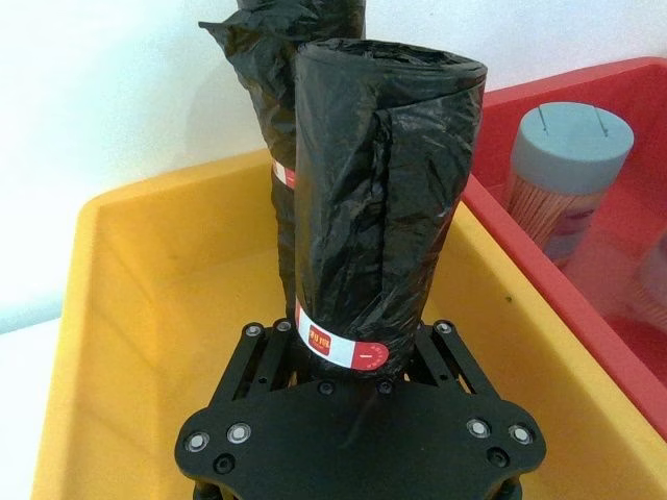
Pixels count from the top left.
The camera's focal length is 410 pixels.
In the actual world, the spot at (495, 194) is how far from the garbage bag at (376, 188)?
About 22.3 centimeters.
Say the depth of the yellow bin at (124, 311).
About 20.6 centimeters.
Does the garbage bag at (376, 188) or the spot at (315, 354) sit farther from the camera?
The spot at (315, 354).
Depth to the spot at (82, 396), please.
About 14.7 centimeters.
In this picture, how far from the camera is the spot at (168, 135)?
About 21.6 centimeters.
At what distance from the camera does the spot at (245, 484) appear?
About 8.7 centimeters.
